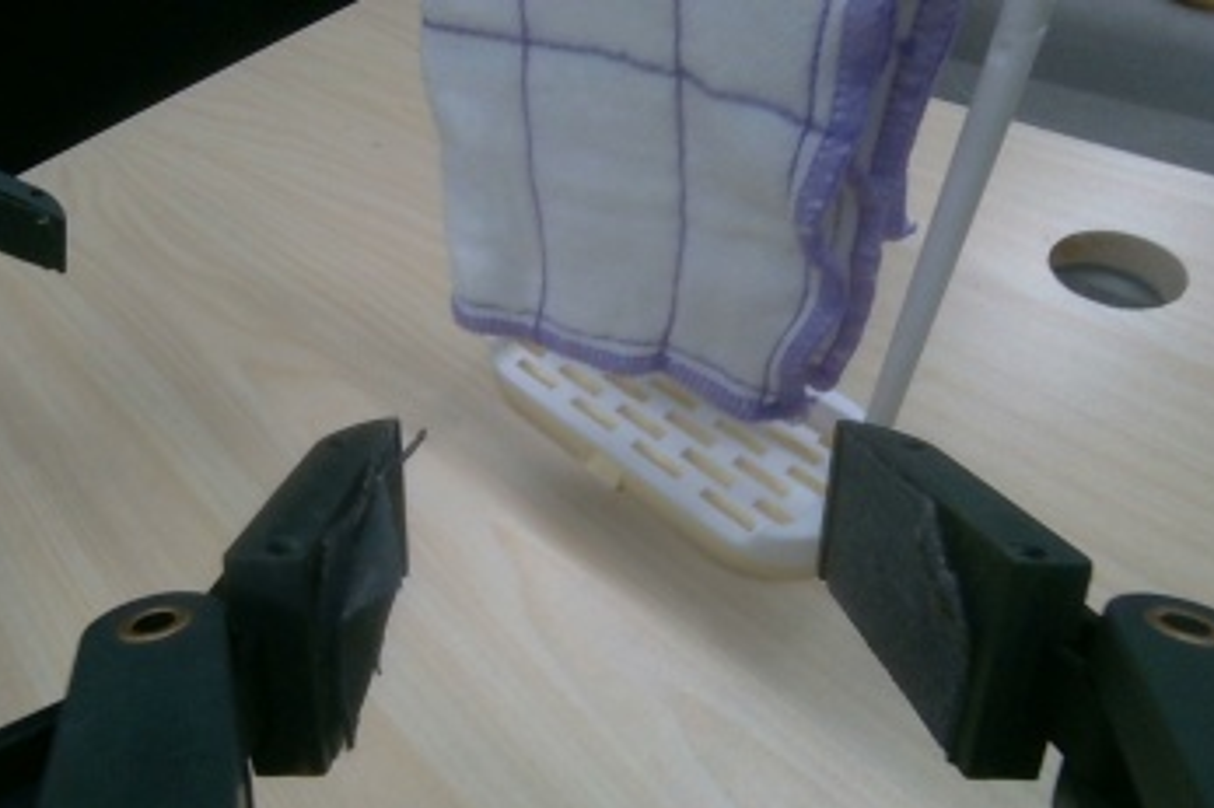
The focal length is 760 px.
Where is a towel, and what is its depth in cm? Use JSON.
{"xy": [676, 134], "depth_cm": 17.0}
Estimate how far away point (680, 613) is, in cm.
24.6
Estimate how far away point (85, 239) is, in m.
0.432
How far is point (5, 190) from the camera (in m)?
0.219
